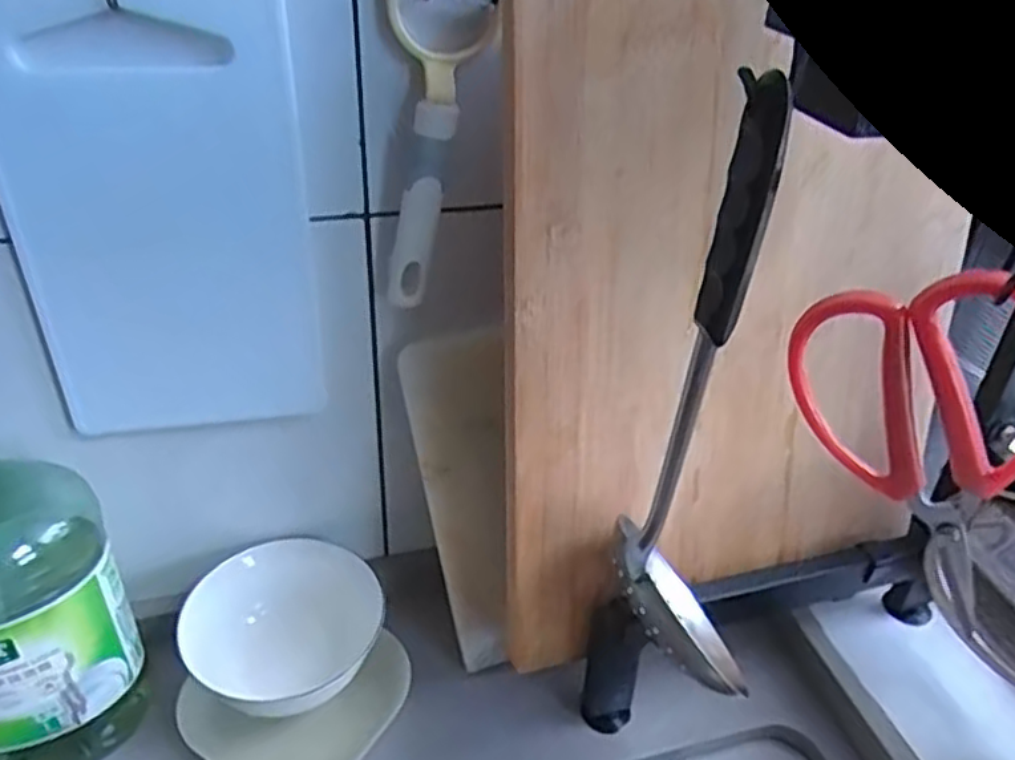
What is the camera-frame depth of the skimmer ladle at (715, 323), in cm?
37.3
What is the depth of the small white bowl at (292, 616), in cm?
54.3
